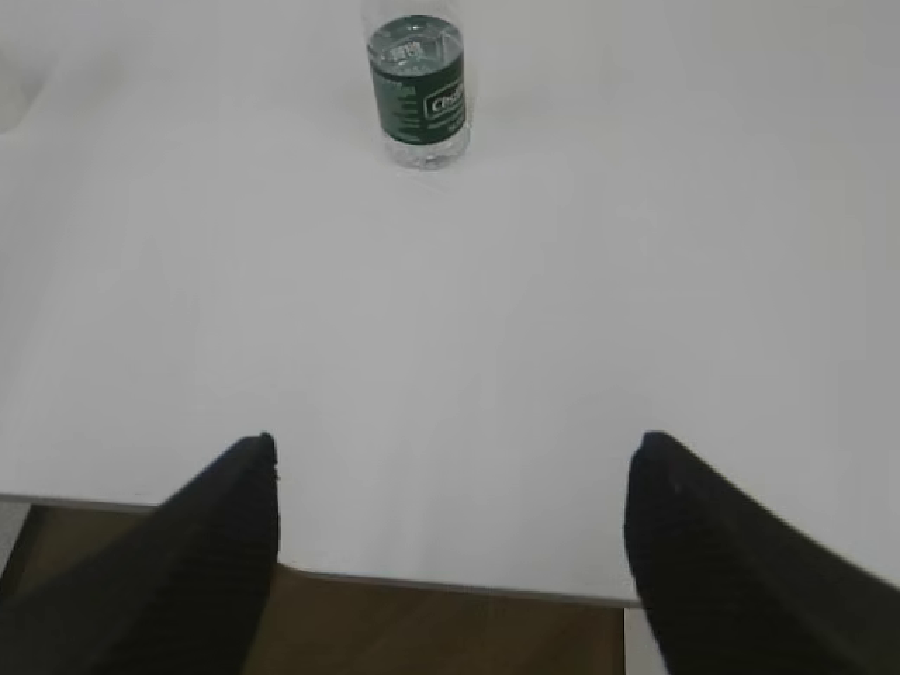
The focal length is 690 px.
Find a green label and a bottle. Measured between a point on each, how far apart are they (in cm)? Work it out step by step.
Green label: pixel (419, 106), depth ~ 45.2 cm
Bottle: pixel (414, 35), depth ~ 42.3 cm
Gap across the image ~ 3.4 cm
Depth gap = 45.2 - 42.3 = 2.9 cm
Straight-line distance = sqrt(gap across the image**2 + depth gap**2) = sqrt(3.4**2 + 2.9**2) = 4.5 cm
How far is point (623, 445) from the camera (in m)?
0.371
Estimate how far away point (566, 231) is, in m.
0.457
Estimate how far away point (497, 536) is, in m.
0.349
